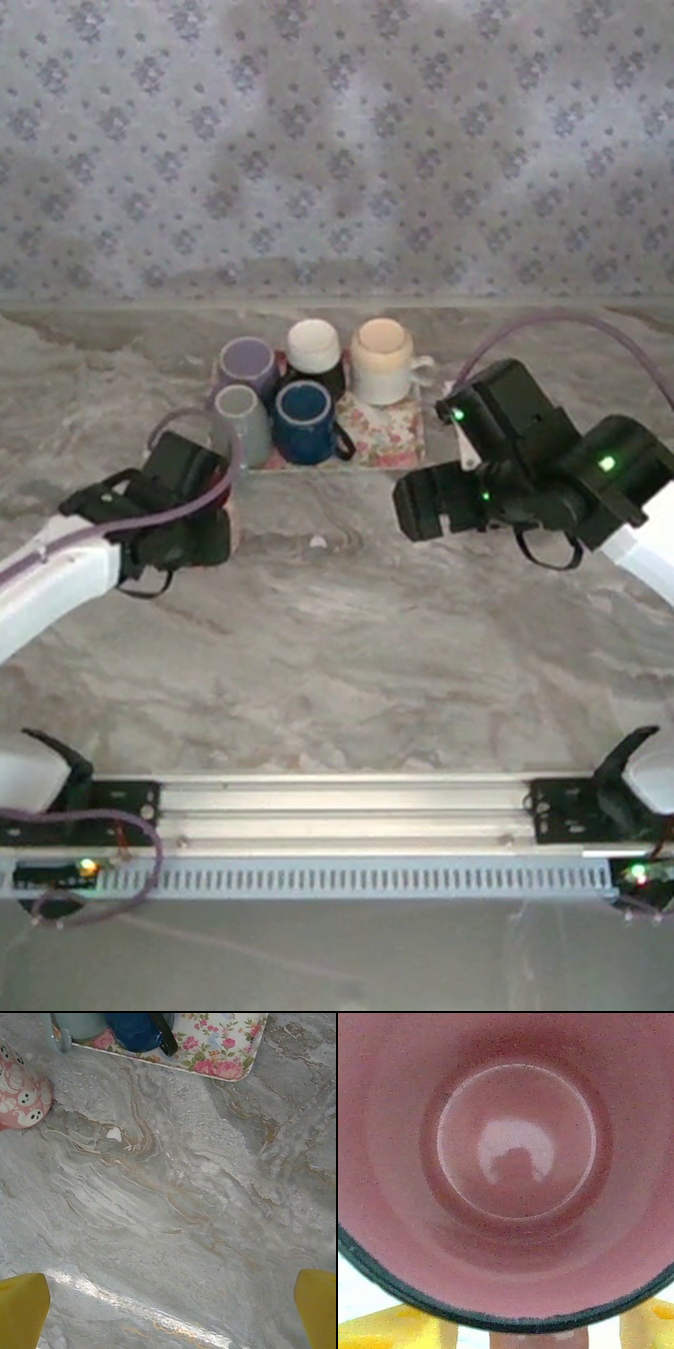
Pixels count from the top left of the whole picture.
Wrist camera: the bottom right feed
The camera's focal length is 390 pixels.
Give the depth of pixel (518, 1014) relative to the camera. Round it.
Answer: 12 cm.
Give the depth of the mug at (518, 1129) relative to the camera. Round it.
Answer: 17 cm.
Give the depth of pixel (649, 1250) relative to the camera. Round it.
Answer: 8 cm.
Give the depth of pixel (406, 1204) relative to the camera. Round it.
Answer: 11 cm.
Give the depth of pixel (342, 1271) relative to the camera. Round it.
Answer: 18 cm.
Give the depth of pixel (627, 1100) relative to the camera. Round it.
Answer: 12 cm.
